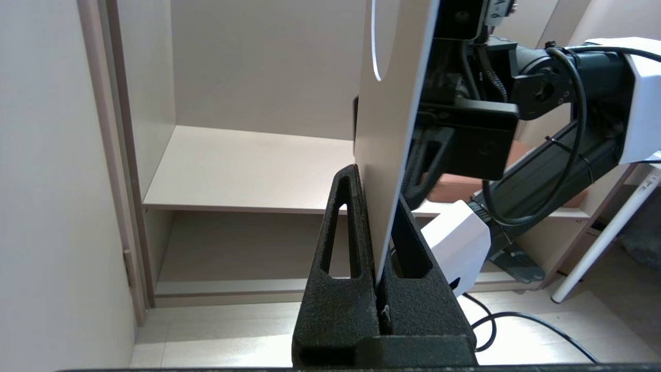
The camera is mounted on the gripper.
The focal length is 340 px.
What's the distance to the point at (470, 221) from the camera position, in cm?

37.5 cm

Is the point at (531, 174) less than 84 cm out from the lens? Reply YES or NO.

YES

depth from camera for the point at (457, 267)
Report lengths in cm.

38.5 cm

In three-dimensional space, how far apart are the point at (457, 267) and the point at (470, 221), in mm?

55 mm

